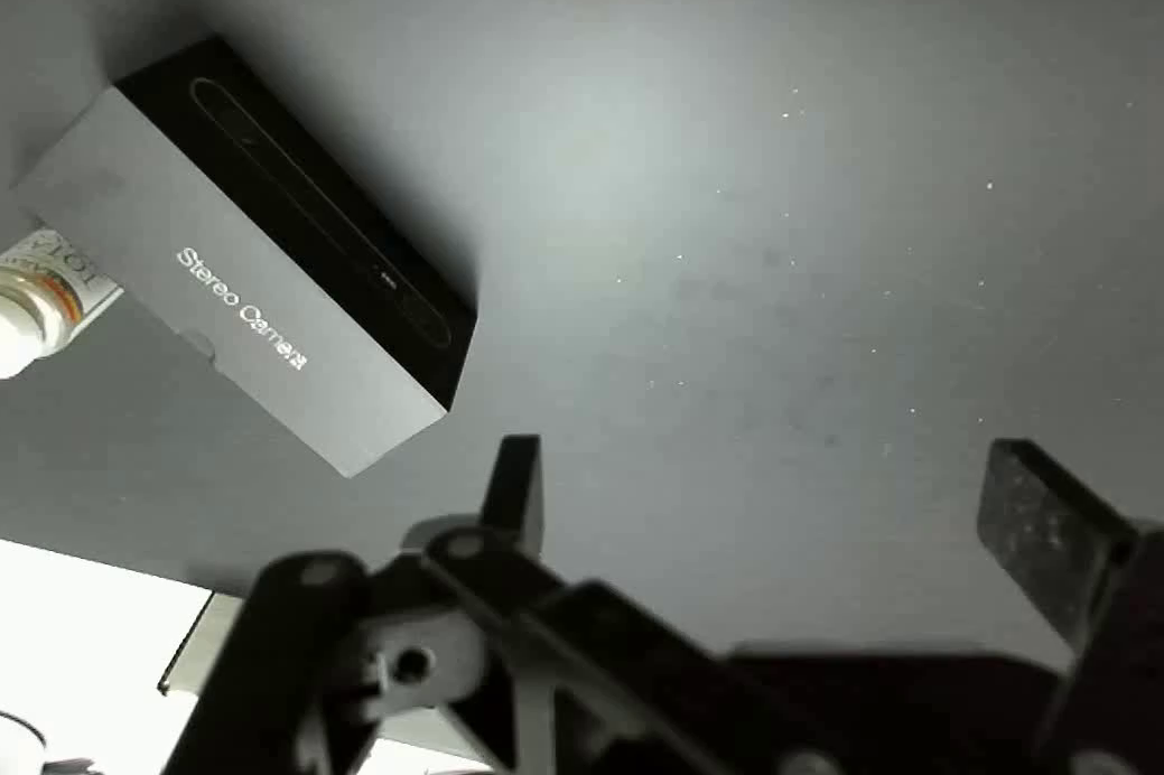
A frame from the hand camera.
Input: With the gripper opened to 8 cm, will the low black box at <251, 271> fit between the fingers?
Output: no
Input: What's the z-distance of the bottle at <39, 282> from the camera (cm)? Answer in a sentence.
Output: Looking through the camera, the bottle at <39, 282> is about 40.3 cm away.
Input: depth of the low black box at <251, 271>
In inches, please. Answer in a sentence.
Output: From the lens, the low black box at <251, 271> is about 14.7 in away.
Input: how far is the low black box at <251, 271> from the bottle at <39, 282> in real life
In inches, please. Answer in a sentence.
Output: The distance from the bottle at <39, 282> to the low black box at <251, 271> is 4.7 in.
